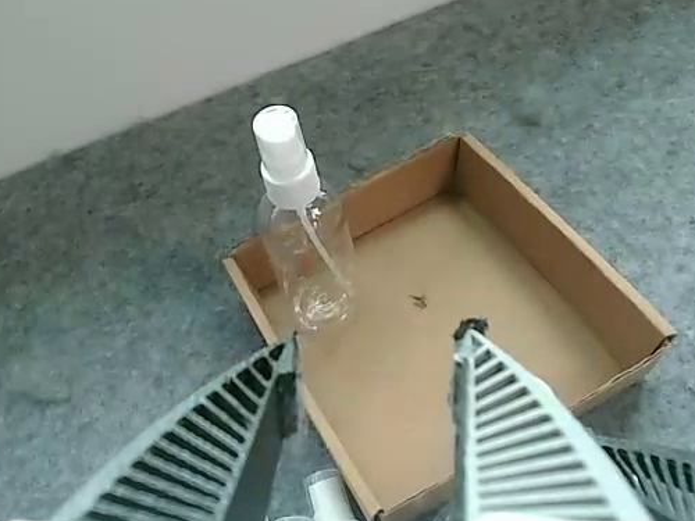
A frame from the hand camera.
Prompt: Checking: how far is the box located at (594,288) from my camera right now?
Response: 30.9 centimetres.

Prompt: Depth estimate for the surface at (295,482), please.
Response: 29.8 centimetres.

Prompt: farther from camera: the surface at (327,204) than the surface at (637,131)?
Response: No.

